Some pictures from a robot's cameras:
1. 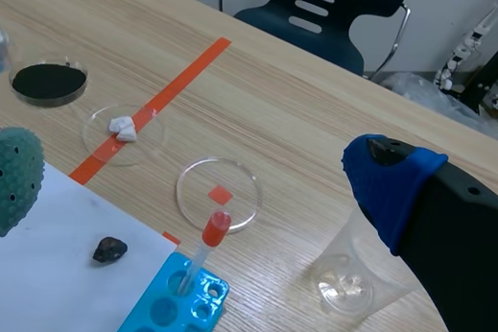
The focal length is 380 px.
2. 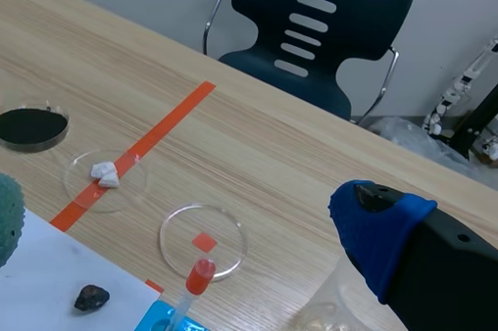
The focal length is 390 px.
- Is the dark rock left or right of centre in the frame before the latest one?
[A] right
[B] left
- B
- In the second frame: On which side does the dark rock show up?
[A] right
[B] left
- B
